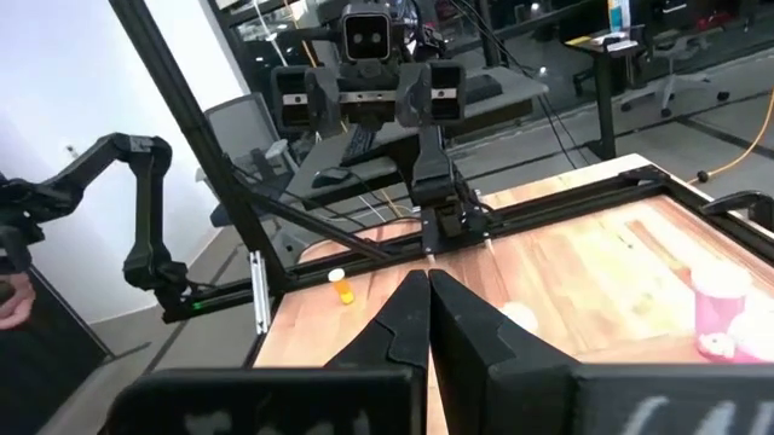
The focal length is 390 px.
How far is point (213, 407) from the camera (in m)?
0.035
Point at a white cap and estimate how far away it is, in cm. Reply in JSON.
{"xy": [721, 279], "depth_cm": 22.5}
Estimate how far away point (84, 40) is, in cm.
250.0
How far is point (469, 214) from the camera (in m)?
0.737
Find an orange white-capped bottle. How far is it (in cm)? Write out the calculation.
Pixel: (336, 278)
Opposite edges: (333, 269), (349, 302)
Apparent size = sqrt((349 - 333)^2 + (302 - 269)^2) = 37 px
Actual size: about 6.5 cm
Distance from the camera = focal length * actual size / apparent size = 390 * 6.5 / 37 = 68.5 cm
